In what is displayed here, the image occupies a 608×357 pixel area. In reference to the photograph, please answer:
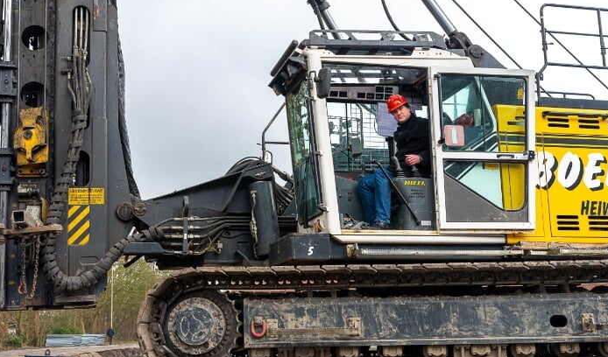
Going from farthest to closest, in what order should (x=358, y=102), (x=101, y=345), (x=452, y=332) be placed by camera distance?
(x=101, y=345) → (x=358, y=102) → (x=452, y=332)

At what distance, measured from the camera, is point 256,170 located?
918 cm

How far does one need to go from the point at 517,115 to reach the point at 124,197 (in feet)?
15.1

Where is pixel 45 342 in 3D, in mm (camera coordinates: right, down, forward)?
(-11906, 7580, 34584)

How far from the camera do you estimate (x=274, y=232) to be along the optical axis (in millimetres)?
8789

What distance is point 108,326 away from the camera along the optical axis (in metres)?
46.6

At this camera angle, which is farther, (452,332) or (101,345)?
(101,345)

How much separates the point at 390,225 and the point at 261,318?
5.62 feet

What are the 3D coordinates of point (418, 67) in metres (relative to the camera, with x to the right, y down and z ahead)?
(1.28, -1.24, 8.44)

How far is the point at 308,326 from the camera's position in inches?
310

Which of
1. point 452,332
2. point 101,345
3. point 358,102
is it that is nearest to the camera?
point 452,332

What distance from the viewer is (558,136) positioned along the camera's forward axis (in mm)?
8687

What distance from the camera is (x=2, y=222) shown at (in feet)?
27.3

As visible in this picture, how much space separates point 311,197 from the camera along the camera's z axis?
8.45 meters

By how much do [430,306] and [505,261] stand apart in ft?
3.26

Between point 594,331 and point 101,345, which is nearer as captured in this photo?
point 594,331

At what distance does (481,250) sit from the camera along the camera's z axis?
26.7 ft

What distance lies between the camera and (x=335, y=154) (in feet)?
29.2

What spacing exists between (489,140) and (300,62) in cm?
228

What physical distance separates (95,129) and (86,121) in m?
0.17

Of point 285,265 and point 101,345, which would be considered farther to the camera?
point 101,345

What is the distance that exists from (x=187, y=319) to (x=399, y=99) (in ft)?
11.1

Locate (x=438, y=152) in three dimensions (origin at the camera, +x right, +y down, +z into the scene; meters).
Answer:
(1.47, -0.28, 8.24)
